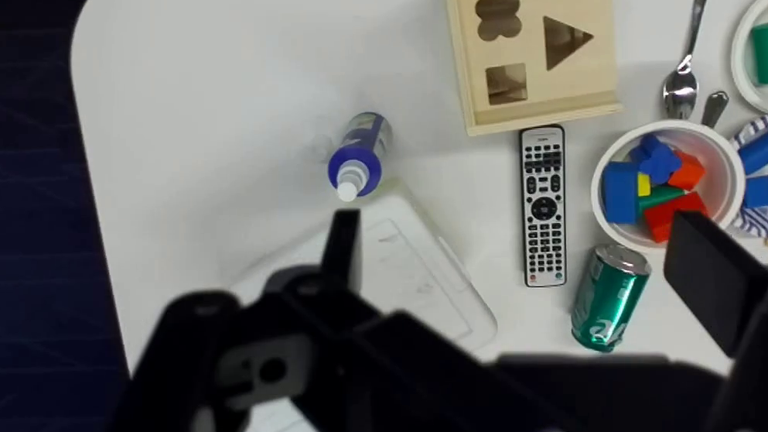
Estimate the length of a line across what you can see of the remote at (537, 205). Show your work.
Physical span: about 4.6 cm
Edges: (523, 205), (563, 205)
Apparent span = 563 - 523 = 40 px
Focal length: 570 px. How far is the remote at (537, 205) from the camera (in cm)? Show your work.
Distance = focal length * physical span / apparent span = 570 * 4.6 / 40 = 65.5 cm
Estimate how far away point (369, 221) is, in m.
0.57
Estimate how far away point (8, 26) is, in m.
1.38
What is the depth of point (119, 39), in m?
0.65
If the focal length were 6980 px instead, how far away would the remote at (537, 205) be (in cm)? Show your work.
Distance = focal length * physical span / apparent span = 6980 * 4.6 / 40 = 802.7 cm
